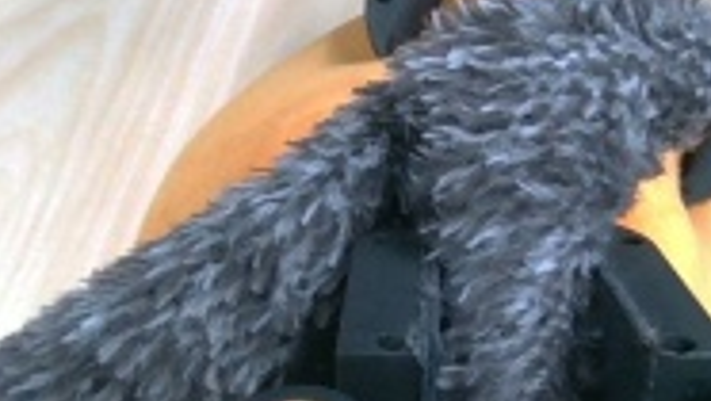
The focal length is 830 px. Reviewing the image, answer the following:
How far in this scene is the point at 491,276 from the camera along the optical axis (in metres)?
0.090

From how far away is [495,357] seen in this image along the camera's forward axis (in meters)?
0.085

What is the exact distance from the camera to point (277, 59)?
0.287m

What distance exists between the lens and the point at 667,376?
7.3 centimetres

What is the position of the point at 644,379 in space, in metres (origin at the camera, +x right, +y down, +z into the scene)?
(0.027, 0.017, 0.074)

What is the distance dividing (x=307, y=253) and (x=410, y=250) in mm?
14

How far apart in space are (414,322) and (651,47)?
0.184 feet

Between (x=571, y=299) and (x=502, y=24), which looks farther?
(x=502, y=24)

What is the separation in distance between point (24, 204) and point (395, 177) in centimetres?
15.2

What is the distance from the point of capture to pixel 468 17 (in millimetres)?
121

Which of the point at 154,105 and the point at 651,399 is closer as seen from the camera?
the point at 651,399

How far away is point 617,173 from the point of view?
0.325ft

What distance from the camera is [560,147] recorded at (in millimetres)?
98

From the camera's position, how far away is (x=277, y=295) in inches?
4.02

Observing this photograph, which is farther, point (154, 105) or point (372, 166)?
point (154, 105)

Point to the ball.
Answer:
(246, 131)

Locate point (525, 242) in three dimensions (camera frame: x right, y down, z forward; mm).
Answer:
(19, 5, 92)

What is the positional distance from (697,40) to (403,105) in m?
0.041
